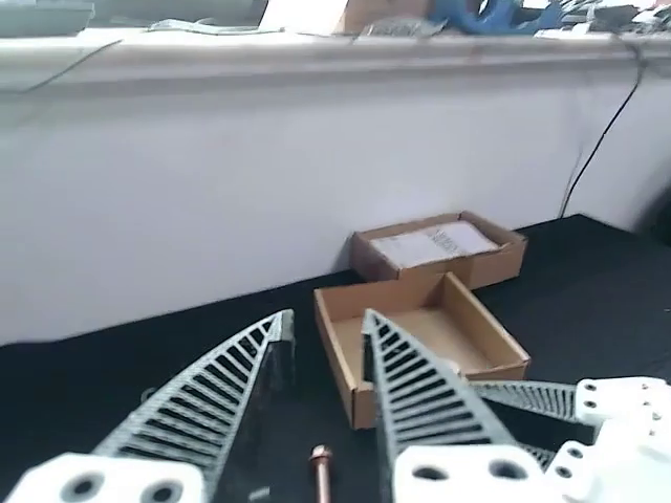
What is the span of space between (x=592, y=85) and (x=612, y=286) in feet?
0.996

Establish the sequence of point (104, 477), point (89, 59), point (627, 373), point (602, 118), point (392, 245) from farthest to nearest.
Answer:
point (602, 118) → point (392, 245) → point (627, 373) → point (89, 59) → point (104, 477)

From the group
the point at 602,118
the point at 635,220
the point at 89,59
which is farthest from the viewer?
the point at 635,220

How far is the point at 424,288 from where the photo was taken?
0.539 meters

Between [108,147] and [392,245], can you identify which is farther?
[392,245]

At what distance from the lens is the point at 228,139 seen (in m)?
0.505

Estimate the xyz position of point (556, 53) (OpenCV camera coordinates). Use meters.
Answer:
(0.297, -0.246, 0.617)

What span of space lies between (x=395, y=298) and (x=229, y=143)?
9.71 inches

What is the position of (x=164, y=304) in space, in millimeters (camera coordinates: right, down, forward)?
(-185, 68, 546)

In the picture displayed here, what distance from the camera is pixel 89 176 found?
18.09 inches

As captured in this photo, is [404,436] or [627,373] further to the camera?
[627,373]

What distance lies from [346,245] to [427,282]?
0.428 ft

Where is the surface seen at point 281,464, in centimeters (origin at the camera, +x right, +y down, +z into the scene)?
(-3.2, 16.1, 35.0)

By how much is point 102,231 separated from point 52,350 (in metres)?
0.123

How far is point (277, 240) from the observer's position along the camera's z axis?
0.580 m

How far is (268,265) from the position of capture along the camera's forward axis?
1.928ft

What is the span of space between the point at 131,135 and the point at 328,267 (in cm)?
28.7

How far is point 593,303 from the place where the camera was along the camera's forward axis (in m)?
0.589

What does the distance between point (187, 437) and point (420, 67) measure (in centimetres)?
54.6

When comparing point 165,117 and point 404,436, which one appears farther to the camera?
point 165,117

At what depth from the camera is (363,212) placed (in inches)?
24.32

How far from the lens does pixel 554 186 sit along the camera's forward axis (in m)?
0.766

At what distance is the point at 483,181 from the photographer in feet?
2.271
